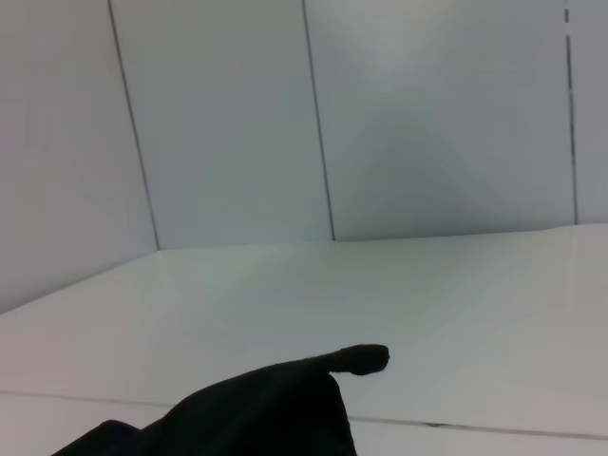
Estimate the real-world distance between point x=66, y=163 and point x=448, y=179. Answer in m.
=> 0.66 meters
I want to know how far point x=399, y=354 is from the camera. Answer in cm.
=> 51 centimeters
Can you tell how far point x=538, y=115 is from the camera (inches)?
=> 33 inches
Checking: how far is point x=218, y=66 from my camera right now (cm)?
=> 102 centimeters
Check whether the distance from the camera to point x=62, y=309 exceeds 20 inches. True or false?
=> true
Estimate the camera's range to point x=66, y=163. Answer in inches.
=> 40 inches
